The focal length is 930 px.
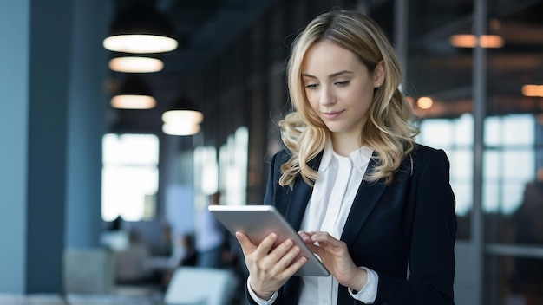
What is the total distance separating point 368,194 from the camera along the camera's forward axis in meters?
1.69

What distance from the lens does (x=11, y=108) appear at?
493 cm

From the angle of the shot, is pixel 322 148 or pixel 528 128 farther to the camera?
pixel 528 128

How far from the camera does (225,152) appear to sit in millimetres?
16469

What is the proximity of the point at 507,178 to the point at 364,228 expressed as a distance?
15.1 ft

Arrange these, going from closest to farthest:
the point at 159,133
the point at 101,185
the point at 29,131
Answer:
the point at 29,131, the point at 101,185, the point at 159,133

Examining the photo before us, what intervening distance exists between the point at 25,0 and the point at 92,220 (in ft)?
15.6

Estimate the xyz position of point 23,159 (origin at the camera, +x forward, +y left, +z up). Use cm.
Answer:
(496, 132, -4)

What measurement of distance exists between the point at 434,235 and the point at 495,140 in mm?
4766

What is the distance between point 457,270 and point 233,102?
955cm

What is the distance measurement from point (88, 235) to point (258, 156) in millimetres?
4329

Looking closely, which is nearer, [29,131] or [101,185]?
[29,131]

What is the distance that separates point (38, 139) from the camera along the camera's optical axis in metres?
5.02

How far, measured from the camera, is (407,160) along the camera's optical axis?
1711 millimetres

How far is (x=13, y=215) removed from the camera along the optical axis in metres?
4.95

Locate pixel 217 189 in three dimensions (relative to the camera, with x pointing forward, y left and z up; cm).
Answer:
(1711, 100, -68)

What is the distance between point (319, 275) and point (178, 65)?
66.3 feet

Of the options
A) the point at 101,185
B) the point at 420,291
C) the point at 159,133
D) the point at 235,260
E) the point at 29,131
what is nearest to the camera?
the point at 420,291

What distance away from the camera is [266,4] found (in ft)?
43.2

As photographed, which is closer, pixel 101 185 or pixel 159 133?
pixel 101 185

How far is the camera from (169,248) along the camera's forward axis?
62.3ft

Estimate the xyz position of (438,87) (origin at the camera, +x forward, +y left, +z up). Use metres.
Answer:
(7.18, -1.29, 0.50)

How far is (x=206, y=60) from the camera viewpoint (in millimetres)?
19891
